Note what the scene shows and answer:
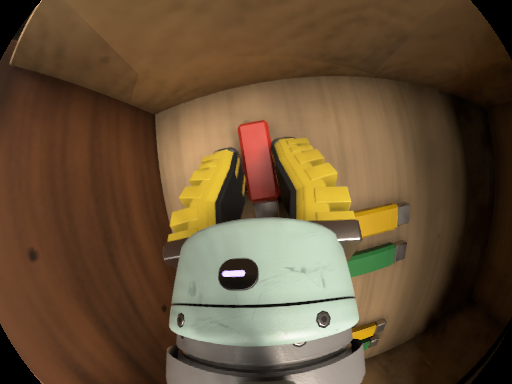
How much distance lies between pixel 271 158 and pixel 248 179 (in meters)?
0.023

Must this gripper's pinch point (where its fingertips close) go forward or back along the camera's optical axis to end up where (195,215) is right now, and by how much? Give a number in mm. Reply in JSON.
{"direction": "back", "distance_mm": 41}

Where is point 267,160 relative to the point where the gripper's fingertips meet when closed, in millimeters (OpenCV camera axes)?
(7, -8, 9)

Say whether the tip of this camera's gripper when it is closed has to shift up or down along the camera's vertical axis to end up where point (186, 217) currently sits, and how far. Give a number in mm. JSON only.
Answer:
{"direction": "down", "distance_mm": 27}

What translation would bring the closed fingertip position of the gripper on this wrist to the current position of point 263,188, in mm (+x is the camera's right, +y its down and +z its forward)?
(4, 12, 12)

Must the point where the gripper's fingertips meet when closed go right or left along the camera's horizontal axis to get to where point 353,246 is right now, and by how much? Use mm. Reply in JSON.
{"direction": "right", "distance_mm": 34}

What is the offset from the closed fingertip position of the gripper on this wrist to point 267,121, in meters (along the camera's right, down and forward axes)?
(0.008, -0.043, 0.017)

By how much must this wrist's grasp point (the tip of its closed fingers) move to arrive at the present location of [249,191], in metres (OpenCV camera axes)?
(-0.006, 0.014, 0.014)

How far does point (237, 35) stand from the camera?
0.068 m

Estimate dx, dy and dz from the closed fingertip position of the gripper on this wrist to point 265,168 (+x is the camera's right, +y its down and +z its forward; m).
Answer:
(0.006, -0.003, 0.010)

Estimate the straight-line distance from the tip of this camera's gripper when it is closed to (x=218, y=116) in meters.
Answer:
0.065

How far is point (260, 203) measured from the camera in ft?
0.433

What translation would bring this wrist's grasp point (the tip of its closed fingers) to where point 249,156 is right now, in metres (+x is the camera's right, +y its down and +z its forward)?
(-0.006, -0.012, 0.010)

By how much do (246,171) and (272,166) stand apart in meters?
0.020

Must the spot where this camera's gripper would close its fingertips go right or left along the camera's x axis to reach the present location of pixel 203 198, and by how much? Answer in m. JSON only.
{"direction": "left", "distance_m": 0.028}

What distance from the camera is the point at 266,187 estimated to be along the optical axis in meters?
0.129

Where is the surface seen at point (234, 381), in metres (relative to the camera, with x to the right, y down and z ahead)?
(-0.004, 0.037, 0.019)

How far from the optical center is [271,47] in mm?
83

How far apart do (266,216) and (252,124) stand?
0.071 m

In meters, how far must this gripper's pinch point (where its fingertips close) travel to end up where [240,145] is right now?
0.028
